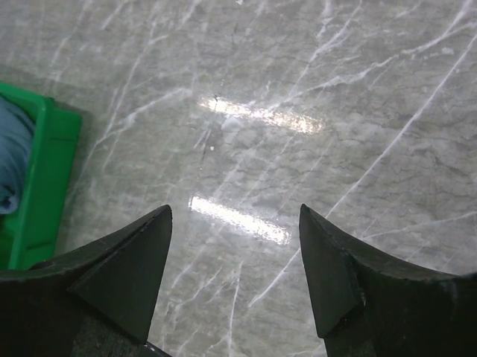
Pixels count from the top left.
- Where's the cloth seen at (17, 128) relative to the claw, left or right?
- left
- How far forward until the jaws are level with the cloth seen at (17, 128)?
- 23.1 cm
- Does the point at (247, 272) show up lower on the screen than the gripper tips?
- yes
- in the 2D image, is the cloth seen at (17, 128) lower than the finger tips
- no
